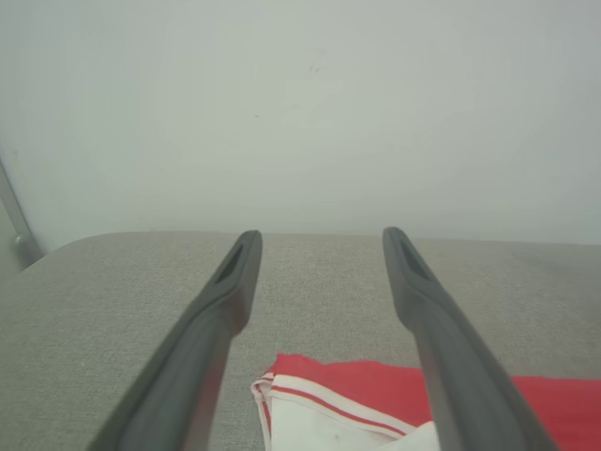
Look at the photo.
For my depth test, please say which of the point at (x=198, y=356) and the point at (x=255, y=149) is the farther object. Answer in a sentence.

The point at (x=255, y=149) is the farther one.

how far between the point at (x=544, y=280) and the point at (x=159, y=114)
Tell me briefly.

Looks like 71.7 cm.

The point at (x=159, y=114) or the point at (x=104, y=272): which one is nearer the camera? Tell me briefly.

The point at (x=104, y=272), I think.

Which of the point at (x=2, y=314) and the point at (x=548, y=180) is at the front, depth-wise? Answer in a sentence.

That would be the point at (x=2, y=314).

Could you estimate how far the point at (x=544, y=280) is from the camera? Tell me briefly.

About 38.4 cm from the camera.

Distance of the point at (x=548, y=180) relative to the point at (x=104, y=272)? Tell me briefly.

Approximately 84.3 cm.

